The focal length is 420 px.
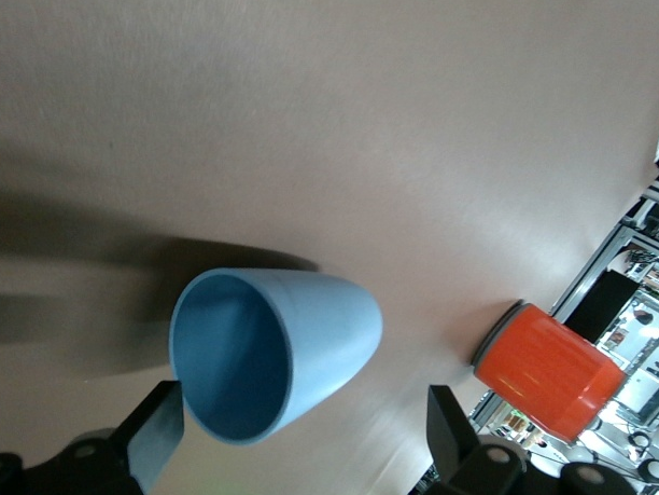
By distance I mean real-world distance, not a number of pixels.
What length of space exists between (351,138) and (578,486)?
0.179 metres

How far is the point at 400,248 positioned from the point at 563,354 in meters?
0.536

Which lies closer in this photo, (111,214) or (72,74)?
(72,74)

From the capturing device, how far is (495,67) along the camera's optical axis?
0.283 metres

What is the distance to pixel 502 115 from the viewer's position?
1.076 ft

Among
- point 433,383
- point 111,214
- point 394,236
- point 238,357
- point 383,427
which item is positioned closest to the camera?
point 111,214

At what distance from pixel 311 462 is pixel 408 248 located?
0.291 m

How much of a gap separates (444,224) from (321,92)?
207 millimetres

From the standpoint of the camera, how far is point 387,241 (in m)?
0.313

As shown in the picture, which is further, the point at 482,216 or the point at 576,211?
the point at 576,211

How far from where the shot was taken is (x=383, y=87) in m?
0.220

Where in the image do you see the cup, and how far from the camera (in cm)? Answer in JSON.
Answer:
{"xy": [307, 332], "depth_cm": 18.0}

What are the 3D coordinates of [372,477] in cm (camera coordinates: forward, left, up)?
(76.5, -7.9, -42.5)

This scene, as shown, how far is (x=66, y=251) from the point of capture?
15.4cm

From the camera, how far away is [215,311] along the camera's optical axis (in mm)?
217

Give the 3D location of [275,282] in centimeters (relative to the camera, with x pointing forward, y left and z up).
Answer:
(18.5, 2.4, -1.5)

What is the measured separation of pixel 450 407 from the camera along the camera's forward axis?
0.130 metres

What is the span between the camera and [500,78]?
29.5cm
